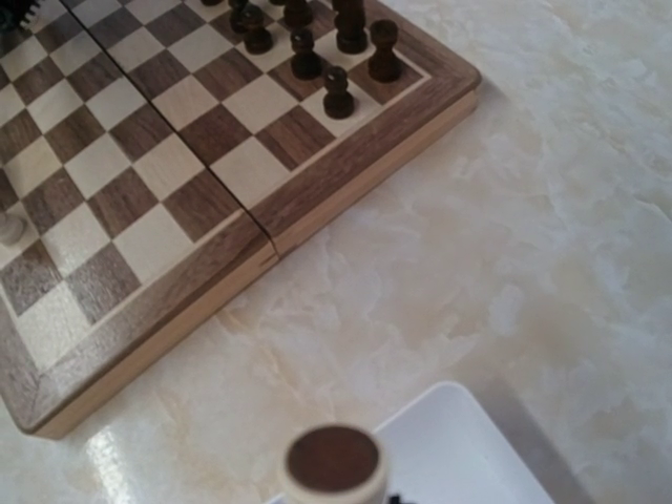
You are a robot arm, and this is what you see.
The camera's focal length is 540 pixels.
[request] Give the depth of pixel (522, 280) relative to the camera. Report lengths in centimetres. Digits only.
[reply] 24.8
[request] Give the depth of pixel (83, 75) relative to the camera. Report lengths in centimetres. Digits only.
[reply] 29.7
[request] Give the depth of pixel (412, 114) relative to the camera. Report lengths in centimetres. Digits only.
[reply] 26.3
[request] Give the depth of pixel (433, 182) relative to the camera. Report lengths in centimetres. Digits only.
[reply] 27.5
